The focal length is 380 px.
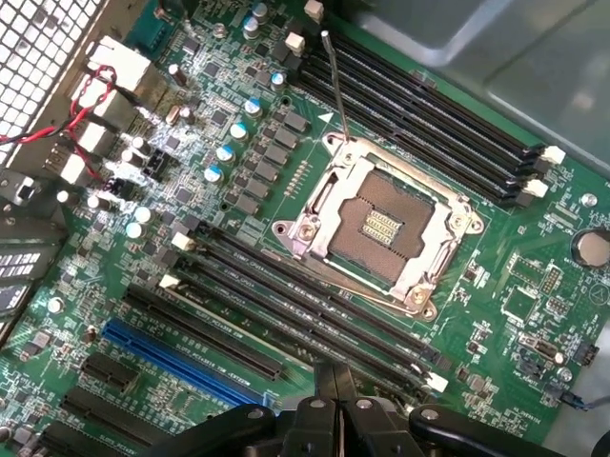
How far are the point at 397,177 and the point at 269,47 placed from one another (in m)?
0.10

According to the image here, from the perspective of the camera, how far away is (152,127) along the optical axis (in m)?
0.20

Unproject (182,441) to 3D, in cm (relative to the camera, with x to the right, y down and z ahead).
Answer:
(-2.8, 4.8, 8.6)

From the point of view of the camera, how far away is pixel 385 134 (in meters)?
0.20

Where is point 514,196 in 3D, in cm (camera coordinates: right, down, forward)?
(11.2, -1.9, 19.9)

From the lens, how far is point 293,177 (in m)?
0.21

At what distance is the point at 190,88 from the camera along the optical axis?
20.3 cm

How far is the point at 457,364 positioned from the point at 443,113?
141 millimetres

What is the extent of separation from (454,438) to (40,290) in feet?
0.68

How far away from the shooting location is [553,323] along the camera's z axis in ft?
0.70

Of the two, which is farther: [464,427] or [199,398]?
[199,398]

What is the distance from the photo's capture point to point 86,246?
19.9cm

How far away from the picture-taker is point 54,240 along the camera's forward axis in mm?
191

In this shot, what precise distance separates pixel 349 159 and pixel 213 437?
0.501ft

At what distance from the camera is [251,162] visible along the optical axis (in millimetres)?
204

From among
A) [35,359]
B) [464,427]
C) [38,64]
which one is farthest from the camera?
[35,359]

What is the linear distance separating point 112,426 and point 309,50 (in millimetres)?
217

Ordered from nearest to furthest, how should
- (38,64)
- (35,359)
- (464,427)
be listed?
(464,427)
(38,64)
(35,359)

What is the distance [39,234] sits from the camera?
0.18 metres

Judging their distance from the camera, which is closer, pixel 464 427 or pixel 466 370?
pixel 464 427

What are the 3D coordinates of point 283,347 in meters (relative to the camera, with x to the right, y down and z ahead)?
(-0.011, 0.062, 0.202)

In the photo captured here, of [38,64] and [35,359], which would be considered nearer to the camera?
[38,64]

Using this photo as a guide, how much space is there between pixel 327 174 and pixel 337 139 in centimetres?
2.4
